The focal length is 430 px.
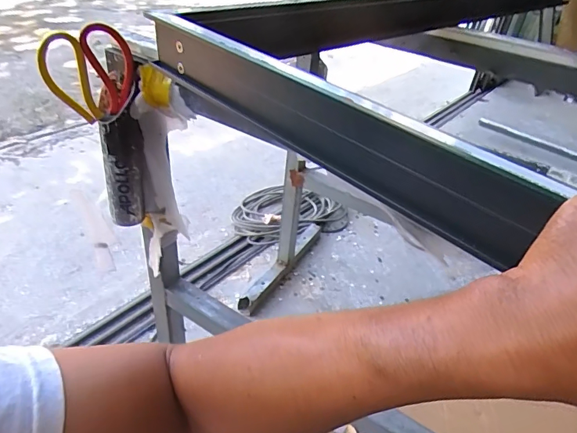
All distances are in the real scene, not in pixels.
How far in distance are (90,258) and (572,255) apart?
1.360m

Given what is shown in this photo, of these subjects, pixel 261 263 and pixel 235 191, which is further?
pixel 235 191

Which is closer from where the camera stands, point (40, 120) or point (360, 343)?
point (360, 343)

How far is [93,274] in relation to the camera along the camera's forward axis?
4.191ft

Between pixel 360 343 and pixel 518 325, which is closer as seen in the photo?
pixel 518 325

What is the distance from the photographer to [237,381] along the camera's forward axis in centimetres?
25.4

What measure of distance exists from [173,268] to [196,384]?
477mm

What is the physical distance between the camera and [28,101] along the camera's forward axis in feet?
6.980

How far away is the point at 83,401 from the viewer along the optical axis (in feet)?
0.857

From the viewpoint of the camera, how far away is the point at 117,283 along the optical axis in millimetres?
1236

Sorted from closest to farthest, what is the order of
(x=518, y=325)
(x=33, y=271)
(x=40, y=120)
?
(x=518, y=325), (x=33, y=271), (x=40, y=120)

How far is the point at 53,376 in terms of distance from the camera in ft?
0.779

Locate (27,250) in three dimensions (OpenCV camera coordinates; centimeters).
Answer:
(-80.9, 10.5, 132.3)

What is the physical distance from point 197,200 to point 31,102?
3.903 ft

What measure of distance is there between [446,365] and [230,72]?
0.883 ft

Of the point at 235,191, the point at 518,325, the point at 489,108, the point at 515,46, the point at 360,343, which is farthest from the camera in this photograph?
the point at 489,108

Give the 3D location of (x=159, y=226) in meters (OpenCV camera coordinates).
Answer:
(-0.191, 0.014, 0.632)

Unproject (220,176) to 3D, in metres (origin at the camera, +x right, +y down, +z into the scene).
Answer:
(-0.284, -0.167, 1.790)

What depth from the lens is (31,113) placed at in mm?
2146

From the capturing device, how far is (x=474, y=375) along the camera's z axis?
0.596ft

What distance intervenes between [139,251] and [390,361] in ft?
4.102

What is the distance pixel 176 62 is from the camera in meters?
0.424

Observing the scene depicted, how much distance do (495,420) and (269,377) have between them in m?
0.640
